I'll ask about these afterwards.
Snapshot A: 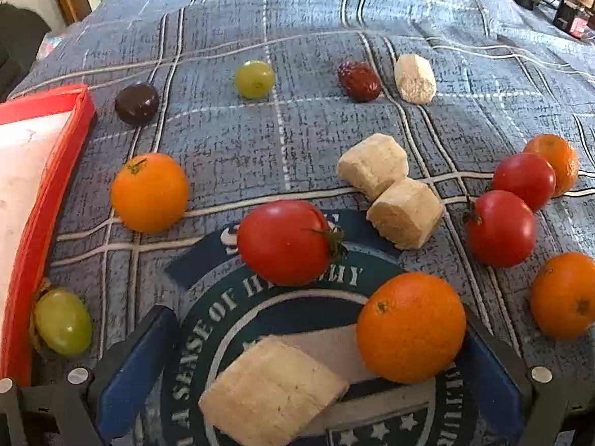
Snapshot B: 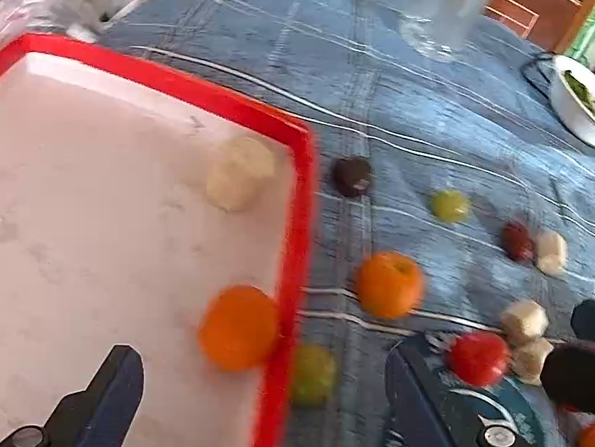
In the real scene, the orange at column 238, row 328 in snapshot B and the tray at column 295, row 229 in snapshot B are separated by 70 millimetres, point to point.
